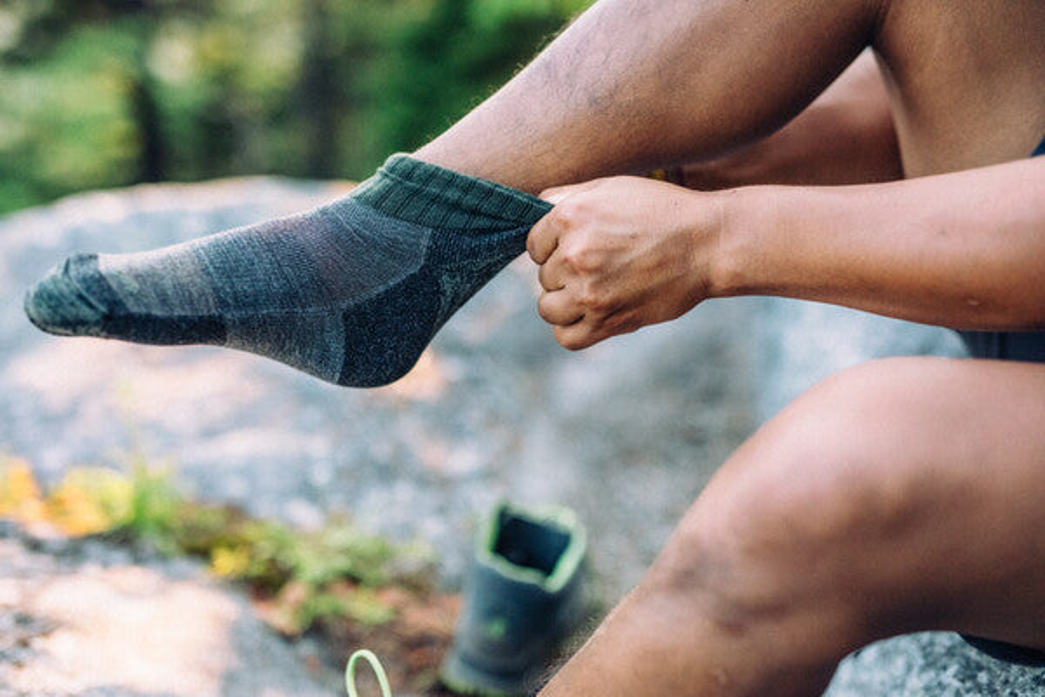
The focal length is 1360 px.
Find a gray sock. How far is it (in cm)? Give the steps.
Location: (307, 276)
Edge pixels: (35, 323), (547, 208)
Span in the image = √((547 − 35)² + (323 − 208)²) = 525 px
Real span ≈ 32.0 cm
Depth = focal length × real span ÷ span in the image = 1360 × 32.0 ÷ 525 = 82.9 cm
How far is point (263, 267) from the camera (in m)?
0.815
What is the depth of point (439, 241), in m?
0.837
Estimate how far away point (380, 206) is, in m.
0.837
